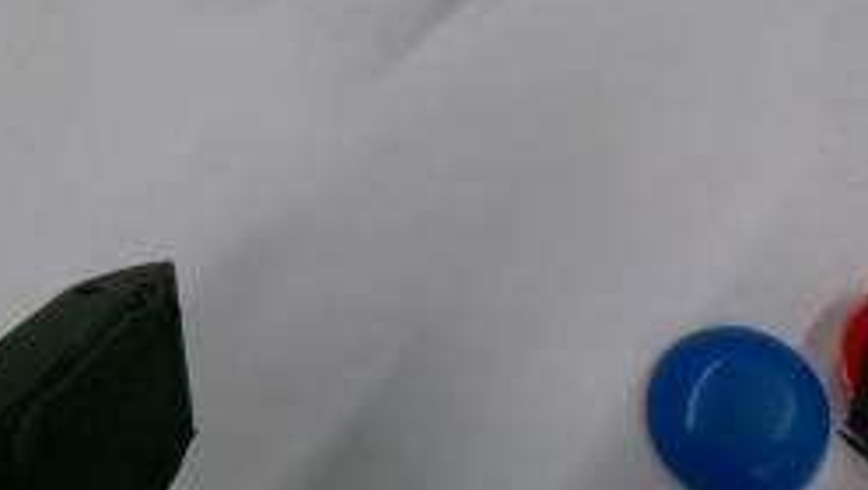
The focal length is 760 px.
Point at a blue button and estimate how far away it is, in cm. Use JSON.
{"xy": [740, 414], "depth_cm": 11.8}
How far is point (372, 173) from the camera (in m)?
0.140
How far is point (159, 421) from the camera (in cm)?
8.6
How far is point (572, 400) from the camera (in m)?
0.125
